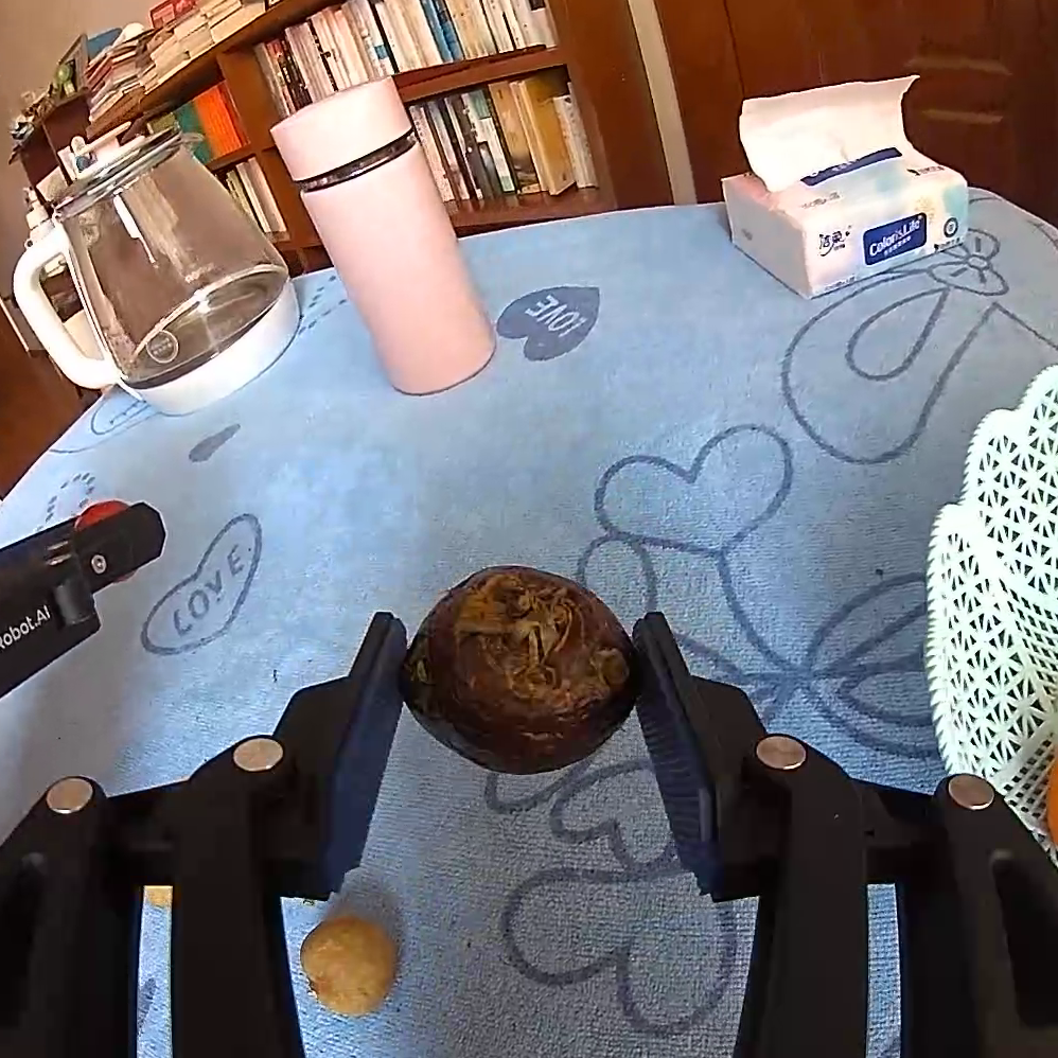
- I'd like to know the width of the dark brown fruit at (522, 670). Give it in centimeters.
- 3.9 cm
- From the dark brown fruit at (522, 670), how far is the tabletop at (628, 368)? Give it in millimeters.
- 229 mm
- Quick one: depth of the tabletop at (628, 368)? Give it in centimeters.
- 31.2 cm
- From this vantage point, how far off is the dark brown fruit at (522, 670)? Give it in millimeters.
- 105 mm
